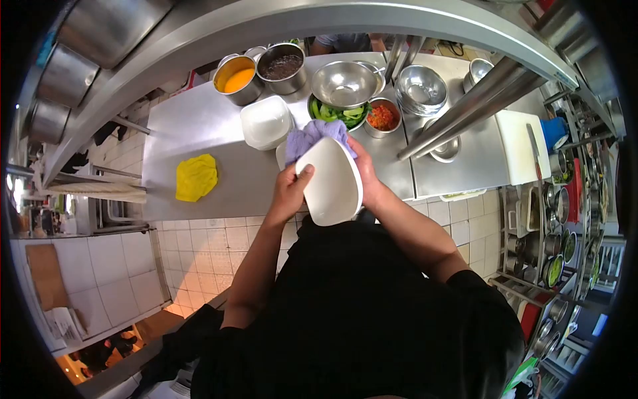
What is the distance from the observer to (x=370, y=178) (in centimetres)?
39.2

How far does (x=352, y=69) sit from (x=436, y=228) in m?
0.431

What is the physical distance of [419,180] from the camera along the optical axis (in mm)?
635

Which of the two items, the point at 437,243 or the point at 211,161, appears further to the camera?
the point at 211,161

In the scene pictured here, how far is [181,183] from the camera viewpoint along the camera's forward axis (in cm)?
67.8

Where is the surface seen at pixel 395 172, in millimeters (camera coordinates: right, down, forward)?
(254, -54, 659)

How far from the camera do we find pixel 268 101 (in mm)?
579

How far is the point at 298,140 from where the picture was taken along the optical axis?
1.385 ft

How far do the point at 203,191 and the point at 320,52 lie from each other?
0.902 metres

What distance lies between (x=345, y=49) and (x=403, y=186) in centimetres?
95.6

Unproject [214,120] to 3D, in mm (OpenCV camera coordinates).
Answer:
(-423, -273, 713)

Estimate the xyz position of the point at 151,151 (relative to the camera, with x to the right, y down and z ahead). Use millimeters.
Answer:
(-776, -171, 701)

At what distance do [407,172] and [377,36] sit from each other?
0.711m

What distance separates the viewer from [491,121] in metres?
0.594

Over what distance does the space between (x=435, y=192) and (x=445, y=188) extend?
57 millimetres

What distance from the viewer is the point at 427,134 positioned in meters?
0.418

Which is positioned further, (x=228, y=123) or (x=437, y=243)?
(x=228, y=123)

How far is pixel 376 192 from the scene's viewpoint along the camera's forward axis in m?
0.400

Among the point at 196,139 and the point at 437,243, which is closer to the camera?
the point at 437,243

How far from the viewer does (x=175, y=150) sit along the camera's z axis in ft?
2.280

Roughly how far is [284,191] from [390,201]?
0.216 metres
